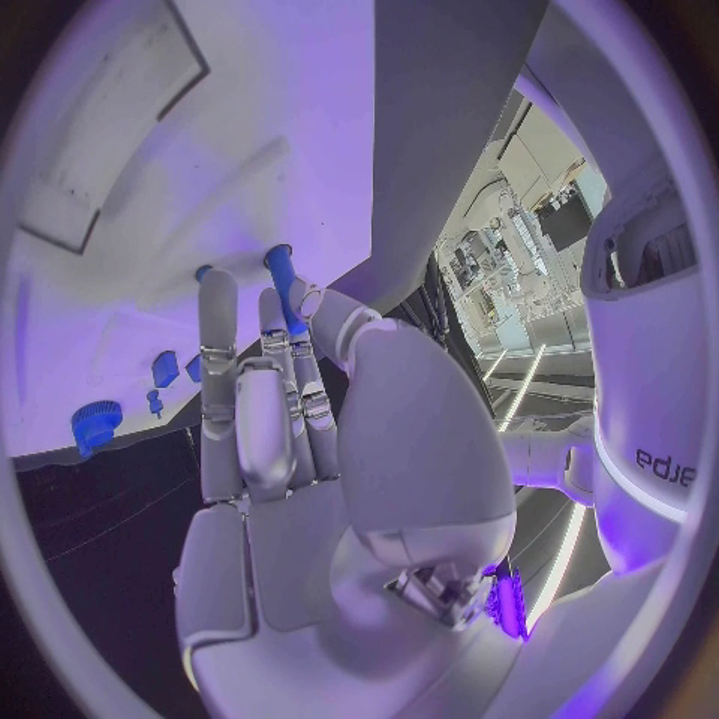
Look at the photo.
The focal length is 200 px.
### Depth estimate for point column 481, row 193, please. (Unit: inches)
64.3 inches.

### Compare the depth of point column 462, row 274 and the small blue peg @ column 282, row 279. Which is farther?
Point column 462, row 274.

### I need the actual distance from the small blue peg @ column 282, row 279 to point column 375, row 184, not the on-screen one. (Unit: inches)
3.6 inches.

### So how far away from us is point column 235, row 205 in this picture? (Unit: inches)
3.2 inches.

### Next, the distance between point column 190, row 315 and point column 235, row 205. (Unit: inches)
3.1 inches.

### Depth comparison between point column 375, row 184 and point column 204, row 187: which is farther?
Point column 375, row 184.

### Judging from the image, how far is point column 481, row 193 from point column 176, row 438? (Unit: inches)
113.1 inches.

